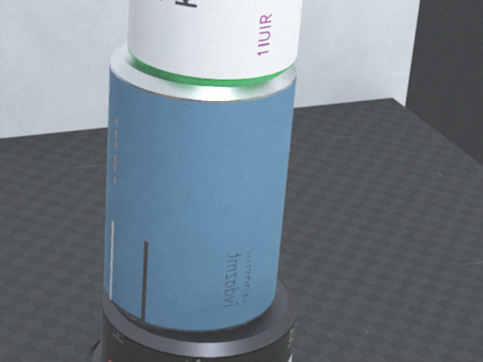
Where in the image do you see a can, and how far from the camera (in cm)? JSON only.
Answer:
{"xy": [194, 197], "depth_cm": 48.2}

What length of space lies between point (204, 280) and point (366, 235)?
26.9 centimetres

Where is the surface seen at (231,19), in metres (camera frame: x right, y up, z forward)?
(-0.004, 0.058, 0.450)

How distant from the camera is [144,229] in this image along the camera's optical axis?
0.495 metres

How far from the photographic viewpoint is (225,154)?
476 millimetres

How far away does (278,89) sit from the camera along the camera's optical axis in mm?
479

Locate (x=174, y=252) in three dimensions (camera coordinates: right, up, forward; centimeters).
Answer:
(-2.6, -2.8, 49.4)

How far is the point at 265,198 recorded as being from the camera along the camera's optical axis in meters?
0.497

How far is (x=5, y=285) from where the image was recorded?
67.2cm

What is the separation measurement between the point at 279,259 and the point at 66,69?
0.712ft

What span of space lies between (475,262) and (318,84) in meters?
0.238

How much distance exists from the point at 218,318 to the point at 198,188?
6.0 cm

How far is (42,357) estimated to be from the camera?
0.615 metres

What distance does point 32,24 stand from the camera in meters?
0.813

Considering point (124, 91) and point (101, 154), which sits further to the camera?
point (101, 154)

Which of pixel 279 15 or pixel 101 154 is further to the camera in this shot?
pixel 101 154

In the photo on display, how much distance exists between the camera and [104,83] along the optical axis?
0.852 metres

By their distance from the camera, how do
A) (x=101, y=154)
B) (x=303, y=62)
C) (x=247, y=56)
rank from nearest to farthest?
(x=247, y=56) < (x=101, y=154) < (x=303, y=62)
